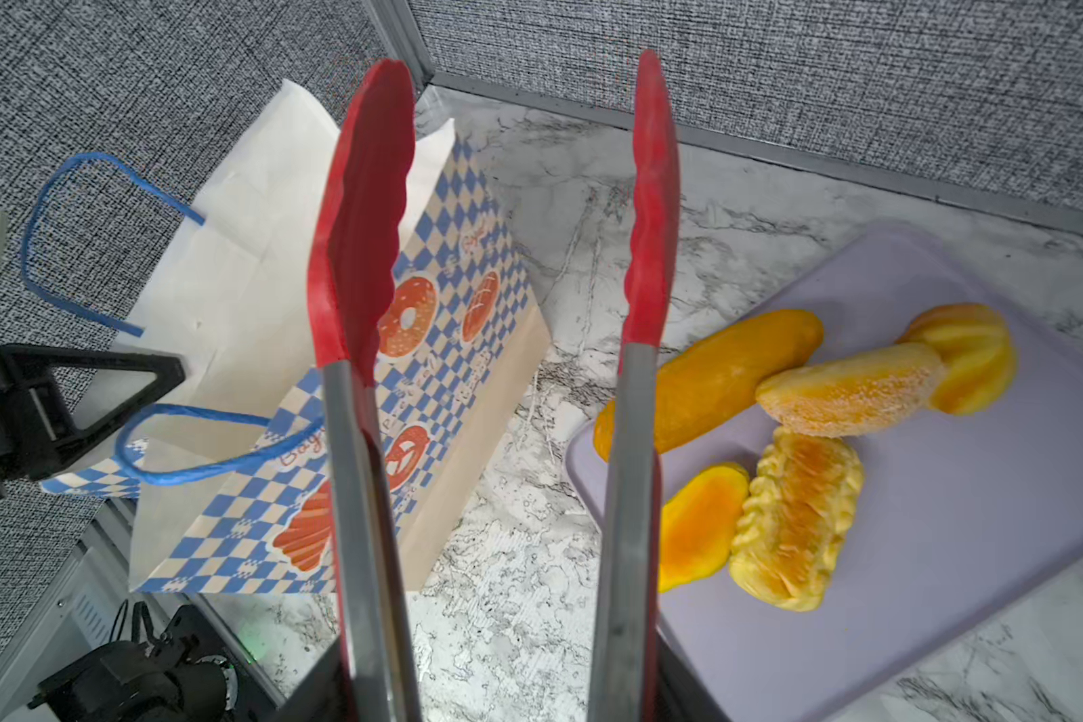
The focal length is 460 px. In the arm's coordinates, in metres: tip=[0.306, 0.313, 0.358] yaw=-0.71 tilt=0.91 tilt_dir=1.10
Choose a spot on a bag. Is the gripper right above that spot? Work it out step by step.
Bag: pixel (433, 330)
Where the gripper would land: (610, 611)
Offset right in the picture ≈ -0.078 m
Offset up in the picture ≈ 0.153 m
Picture right, in the arm's axes = (cos(yaw), sin(yaw)) = (cos(-0.71), sin(-0.71)) = (0.758, -0.652)
Picture up, in the arm's axes = (-sin(yaw), cos(yaw)) = (0.652, 0.758)
Move = offset right × picture right + offset up × picture up = -0.078 × (0.758, -0.652) + 0.153 × (0.652, 0.758) = (0.041, 0.167) m
Goal = tip + move = (0.306, 0.313) + (0.041, 0.167) = (0.347, 0.480) m
Length of the move = √(0.041² + 0.167²) = 0.172 m
Lined up (within 0.02 m)? 0.172 ≥ 0.02, so no
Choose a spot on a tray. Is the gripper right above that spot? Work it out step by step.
Tray: pixel (961, 549)
Where the gripper would land: (610, 611)
Offset right in the picture ≈ 0.260 m
Offset up in the picture ≈ 0.039 m
Picture right, in the arm's axes = (cos(yaw), sin(yaw)) = (cos(-0.71), sin(-0.71)) = (0.758, -0.652)
Picture up, in the arm's axes = (-sin(yaw), cos(yaw)) = (0.652, 0.758)
Move = offset right × picture right + offset up × picture up = 0.260 × (0.758, -0.652) + 0.039 × (0.652, 0.758) = (0.223, -0.140) m
Goal = tip + move = (0.306, 0.313) + (0.223, -0.140) = (0.529, 0.173) m
Length of the move = √(0.223² + (-0.140)²) = 0.263 m
Lined up (within 0.02 m)? 0.263 ≥ 0.02, so no
